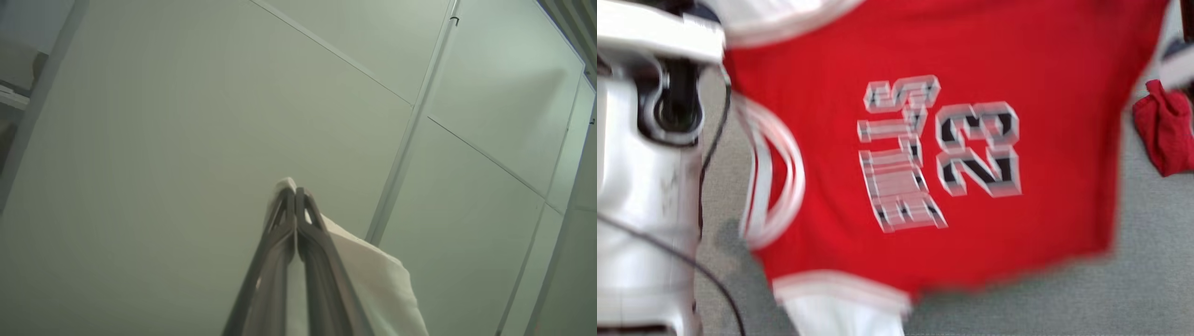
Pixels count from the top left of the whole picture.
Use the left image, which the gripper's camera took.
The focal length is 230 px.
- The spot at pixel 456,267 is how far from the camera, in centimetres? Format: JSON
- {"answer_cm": 75.0}
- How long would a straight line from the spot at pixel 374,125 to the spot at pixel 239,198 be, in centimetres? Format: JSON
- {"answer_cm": 40.2}
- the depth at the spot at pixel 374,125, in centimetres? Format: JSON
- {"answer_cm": 61.9}
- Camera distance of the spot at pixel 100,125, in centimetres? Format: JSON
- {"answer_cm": 43.4}
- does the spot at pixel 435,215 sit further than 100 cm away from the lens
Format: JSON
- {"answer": false}
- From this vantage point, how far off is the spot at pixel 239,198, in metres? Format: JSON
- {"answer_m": 0.530}
